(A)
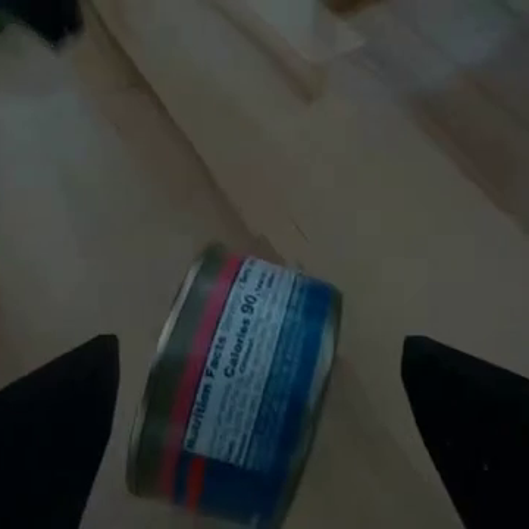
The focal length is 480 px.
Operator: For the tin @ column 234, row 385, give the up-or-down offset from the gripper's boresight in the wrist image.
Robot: Down: 1.4 centimeters
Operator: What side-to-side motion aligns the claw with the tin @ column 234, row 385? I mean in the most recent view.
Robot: Left: 0.7 centimeters
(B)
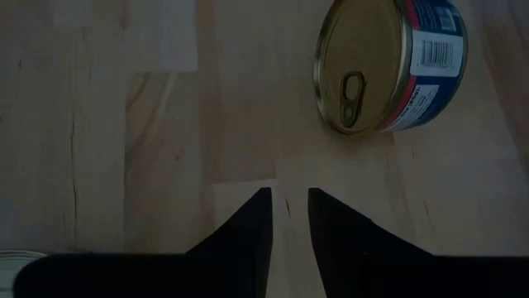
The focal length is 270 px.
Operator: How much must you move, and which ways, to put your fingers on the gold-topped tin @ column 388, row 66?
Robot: Right: 5.1 centimeters / up: 4.8 centimeters / forward: 4.5 centimeters
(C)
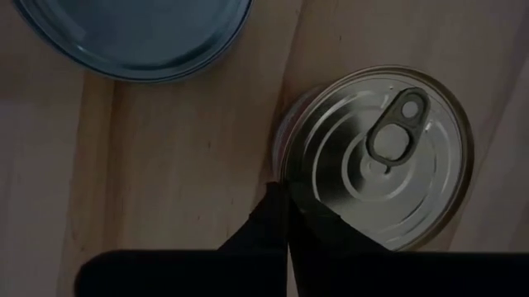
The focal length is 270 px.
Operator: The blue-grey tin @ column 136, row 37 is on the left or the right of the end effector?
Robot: Left
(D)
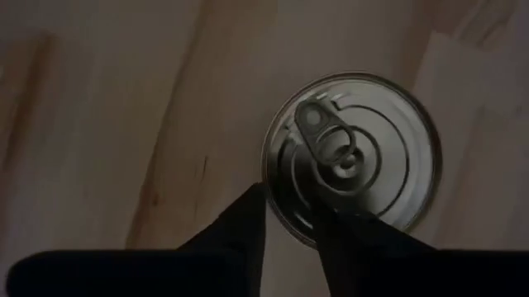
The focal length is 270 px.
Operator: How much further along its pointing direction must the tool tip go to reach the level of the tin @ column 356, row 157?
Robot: Roughly 5.1 centimeters
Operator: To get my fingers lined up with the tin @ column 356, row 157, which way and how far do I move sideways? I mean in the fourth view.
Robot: Right: 4.3 centimeters
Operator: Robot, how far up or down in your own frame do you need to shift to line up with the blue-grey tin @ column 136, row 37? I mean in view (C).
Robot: Up: 6.1 centimeters
